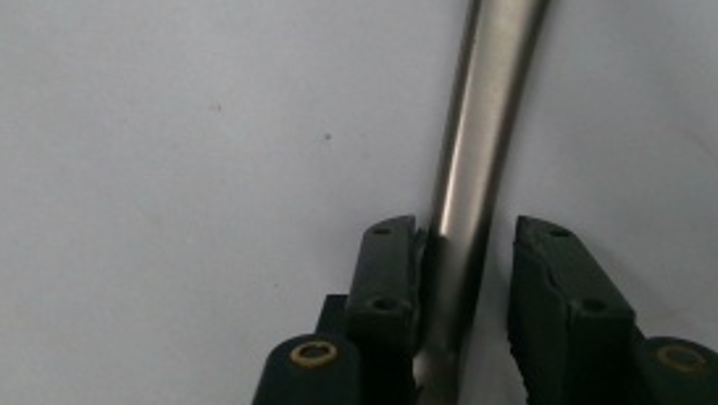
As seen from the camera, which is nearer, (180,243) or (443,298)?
(443,298)

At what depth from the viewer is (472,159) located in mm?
105

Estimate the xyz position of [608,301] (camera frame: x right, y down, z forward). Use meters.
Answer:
(0.030, 0.012, 0.067)

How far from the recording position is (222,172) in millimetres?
112

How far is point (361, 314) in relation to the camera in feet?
0.228

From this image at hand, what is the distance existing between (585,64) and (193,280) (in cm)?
8.5

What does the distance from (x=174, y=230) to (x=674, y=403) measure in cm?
9.0

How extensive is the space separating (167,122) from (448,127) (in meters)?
0.054

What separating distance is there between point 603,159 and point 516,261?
0.034m

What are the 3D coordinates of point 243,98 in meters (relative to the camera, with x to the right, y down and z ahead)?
(-0.022, -0.020, 0.112)

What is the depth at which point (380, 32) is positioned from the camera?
0.360 feet

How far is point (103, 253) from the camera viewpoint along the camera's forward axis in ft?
0.375

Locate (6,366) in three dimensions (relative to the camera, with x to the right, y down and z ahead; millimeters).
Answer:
(-68, 32, 116)

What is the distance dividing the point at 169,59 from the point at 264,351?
2.32 inches

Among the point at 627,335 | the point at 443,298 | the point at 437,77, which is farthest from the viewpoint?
the point at 437,77

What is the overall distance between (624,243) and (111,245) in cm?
9.8

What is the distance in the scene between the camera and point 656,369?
2.37 inches

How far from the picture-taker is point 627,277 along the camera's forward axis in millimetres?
103

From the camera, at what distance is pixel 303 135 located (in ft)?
0.363

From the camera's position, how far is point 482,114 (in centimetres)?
10.5

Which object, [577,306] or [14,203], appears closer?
[577,306]

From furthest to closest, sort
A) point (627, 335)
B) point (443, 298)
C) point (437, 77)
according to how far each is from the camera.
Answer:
point (437, 77), point (443, 298), point (627, 335)
